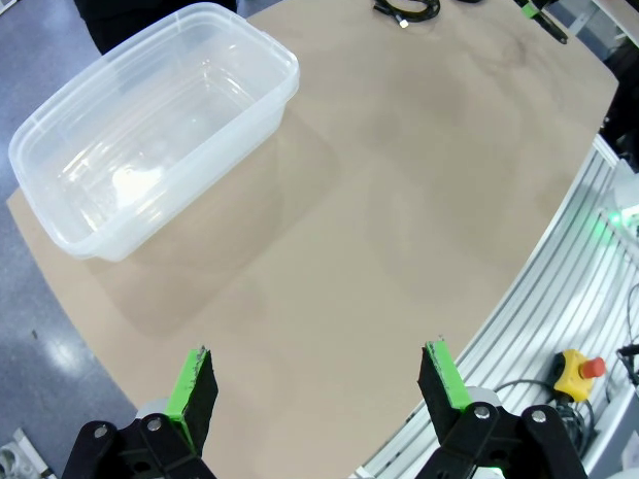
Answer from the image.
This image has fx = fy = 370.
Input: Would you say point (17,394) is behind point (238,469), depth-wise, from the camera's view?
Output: Yes
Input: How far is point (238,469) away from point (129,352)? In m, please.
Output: 0.185 meters
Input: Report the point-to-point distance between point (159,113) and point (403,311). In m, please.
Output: 0.421 meters
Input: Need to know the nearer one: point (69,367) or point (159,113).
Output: Point (159,113)
